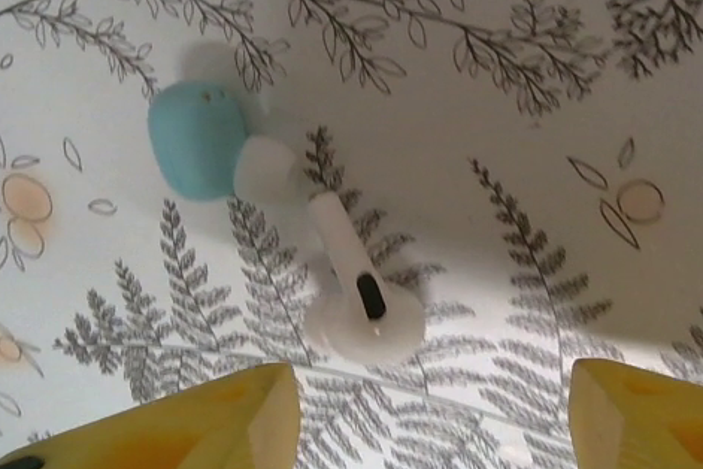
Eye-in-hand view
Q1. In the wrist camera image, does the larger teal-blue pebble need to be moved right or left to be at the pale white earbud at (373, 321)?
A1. Right.

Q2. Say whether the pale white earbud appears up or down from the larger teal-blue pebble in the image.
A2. Down.

